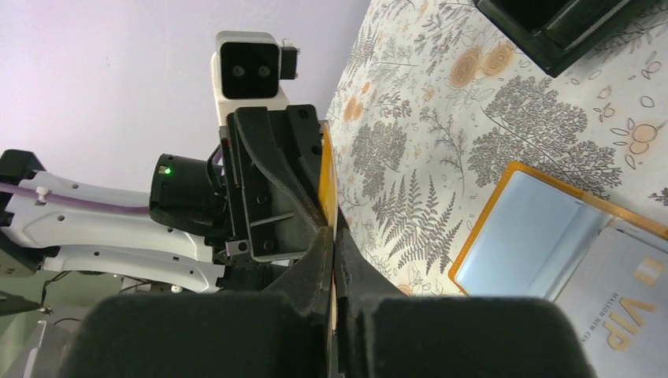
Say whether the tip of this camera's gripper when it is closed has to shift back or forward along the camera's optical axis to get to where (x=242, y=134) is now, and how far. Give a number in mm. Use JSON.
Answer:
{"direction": "forward", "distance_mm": 57}

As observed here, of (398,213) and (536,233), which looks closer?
(536,233)

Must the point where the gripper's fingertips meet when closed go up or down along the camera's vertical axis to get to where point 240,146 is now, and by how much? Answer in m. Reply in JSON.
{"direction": "up", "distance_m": 0.047}

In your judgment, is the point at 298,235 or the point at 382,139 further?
the point at 382,139

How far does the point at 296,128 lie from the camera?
22.7cm

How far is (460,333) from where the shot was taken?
0.104 feet

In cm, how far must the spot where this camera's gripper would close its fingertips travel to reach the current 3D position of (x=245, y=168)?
8.4

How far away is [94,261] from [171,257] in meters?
0.083

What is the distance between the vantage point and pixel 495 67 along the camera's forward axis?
11.44 inches

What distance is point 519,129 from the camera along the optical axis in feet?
0.830

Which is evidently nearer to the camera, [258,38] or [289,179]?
[289,179]

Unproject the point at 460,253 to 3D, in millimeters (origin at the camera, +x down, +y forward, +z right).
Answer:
(48, 269, 97)

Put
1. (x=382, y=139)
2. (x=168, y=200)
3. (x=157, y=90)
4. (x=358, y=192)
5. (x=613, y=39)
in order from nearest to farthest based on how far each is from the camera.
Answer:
1. (x=613, y=39)
2. (x=168, y=200)
3. (x=382, y=139)
4. (x=358, y=192)
5. (x=157, y=90)

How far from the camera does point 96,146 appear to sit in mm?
662

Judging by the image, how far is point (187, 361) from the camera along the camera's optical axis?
30 mm

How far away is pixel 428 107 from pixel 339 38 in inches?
15.36

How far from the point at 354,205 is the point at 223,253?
0.196 m

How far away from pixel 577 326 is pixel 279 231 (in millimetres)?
164

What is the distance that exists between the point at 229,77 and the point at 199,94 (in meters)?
0.477

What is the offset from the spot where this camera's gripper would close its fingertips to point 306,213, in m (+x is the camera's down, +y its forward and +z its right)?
(-0.008, 0.019, -0.014)

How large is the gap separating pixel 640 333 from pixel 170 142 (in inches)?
29.13

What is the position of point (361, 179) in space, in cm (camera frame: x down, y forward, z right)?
(-1.9, 47.9, 3.4)

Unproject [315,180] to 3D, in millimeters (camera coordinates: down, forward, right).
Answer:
(-7, 198, -13)

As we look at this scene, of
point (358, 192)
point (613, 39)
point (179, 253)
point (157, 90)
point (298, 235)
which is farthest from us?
point (157, 90)

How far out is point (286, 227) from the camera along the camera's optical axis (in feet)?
0.603

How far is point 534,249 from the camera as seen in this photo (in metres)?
0.212

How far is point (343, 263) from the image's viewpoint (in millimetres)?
99
